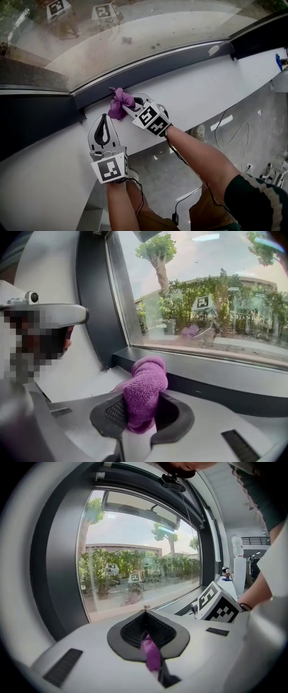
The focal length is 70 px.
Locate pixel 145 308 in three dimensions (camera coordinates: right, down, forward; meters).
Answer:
(0.004, -0.119, 0.221)

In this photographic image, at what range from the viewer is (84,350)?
0.743 feet

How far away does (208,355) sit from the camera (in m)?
0.124

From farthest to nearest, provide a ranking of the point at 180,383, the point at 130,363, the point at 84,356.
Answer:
the point at 84,356
the point at 130,363
the point at 180,383

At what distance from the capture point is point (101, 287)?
20.1cm

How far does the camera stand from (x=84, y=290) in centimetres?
16.6

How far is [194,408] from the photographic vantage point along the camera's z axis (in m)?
0.087

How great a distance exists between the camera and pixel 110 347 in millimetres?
253

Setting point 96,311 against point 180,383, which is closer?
point 180,383

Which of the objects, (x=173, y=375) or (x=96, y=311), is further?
(x=96, y=311)

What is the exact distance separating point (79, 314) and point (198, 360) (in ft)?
0.653

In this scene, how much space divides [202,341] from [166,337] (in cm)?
9.1

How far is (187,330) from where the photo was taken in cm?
16.1

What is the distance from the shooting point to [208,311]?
4.55 inches

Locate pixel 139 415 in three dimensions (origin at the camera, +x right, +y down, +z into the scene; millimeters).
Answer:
(-5, 74, 63)

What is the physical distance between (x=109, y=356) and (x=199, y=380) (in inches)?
10.37

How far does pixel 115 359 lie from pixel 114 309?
0.592 feet

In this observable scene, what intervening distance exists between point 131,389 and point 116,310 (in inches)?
10.60

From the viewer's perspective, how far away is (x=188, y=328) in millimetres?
157

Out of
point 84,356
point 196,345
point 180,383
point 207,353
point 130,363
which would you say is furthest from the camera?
point 84,356

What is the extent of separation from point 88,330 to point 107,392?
0.622ft

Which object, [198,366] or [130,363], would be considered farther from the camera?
[130,363]

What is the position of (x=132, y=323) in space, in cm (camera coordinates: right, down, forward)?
(-4.3, -8.9, 28.1)
